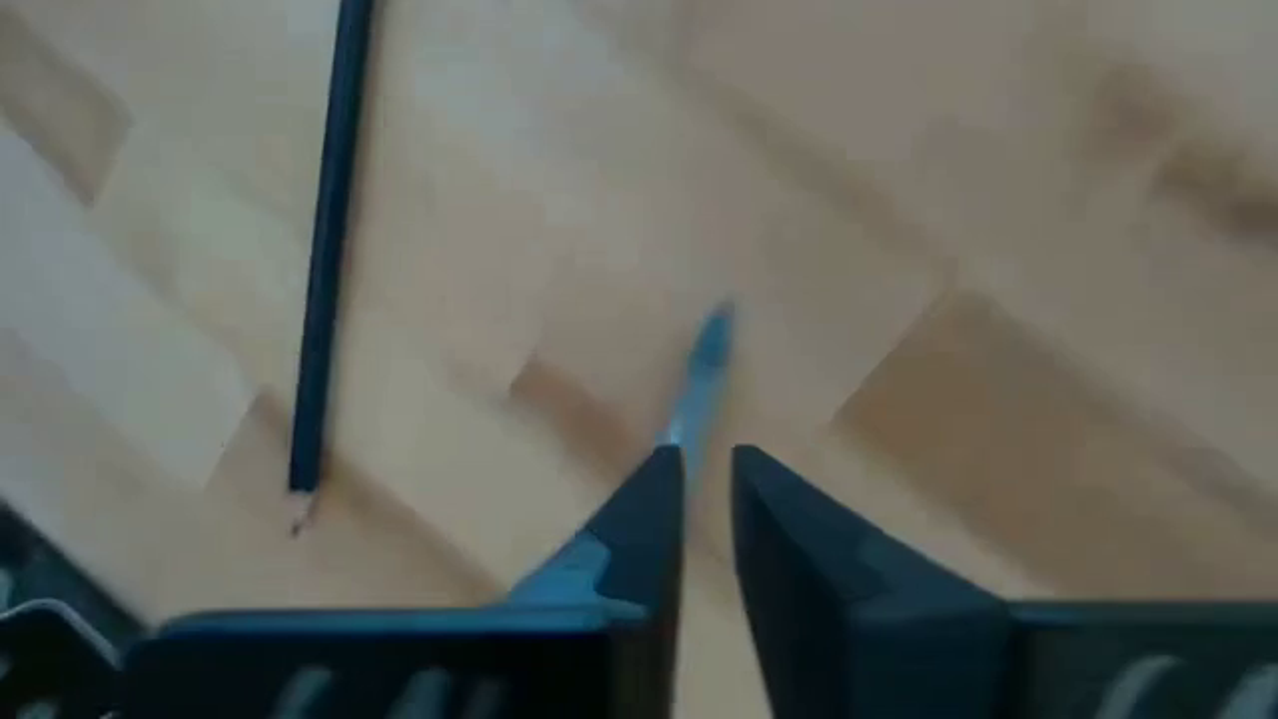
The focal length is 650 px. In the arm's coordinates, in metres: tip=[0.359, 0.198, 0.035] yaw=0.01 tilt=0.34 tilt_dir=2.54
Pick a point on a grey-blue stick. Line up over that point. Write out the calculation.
Grey-blue stick: pixel (699, 364)
Going straight down, the gripper lands at: (745, 414)
Gap right in the image ≈ -0.010 m
Gap up in the image ≈ 0.011 m
Image right, in the arm's axes = (cos(yaw), sin(yaw)) = (cos(0.01), sin(0.01)) = (1.000, 0.010)
Image up, in the arm's axes = (-sin(yaw), cos(yaw)) = (-0.010, 1.000)
Move = gap right × image right + gap up × image up = -0.010 × (1.000, 0.010) + 0.011 × (-0.010, 1.000) = (-0.010, 0.011) m
Target = tip + move = (0.359, 0.198) + (-0.010, 0.011) = (0.349, 0.209) m
Distance to move = √((-0.010)² + 0.011²) = 0.015 m
Lined up before moving (within 0.02 m)? 0.015 < 0.02, so yes
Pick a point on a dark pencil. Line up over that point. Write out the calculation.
Dark pencil: pixel (330, 240)
Going straight down, the gripper lands at: (745, 414)
Gap right in the image ≈ -0.103 m
Gap up in the image ≈ 0.038 m
Image right, in the arm's axes = (cos(yaw), sin(yaw)) = (cos(0.01), sin(0.01)) = (1.000, 0.010)
Image up, in the arm's axes = (-sin(yaw), cos(yaw)) = (-0.010, 1.000)
Move = gap right × image right + gap up × image up = -0.103 × (1.000, 0.010) + 0.038 × (-0.010, 1.000) = (-0.103, 0.037) m
Target = tip + move = (0.359, 0.198) + (-0.103, 0.037) = (0.256, 0.235) m
Distance to move = √((-0.103)² + 0.037²) = 0.109 m
Lined up before moving (within 0.02 m)? 0.109 ≥ 0.02, so no
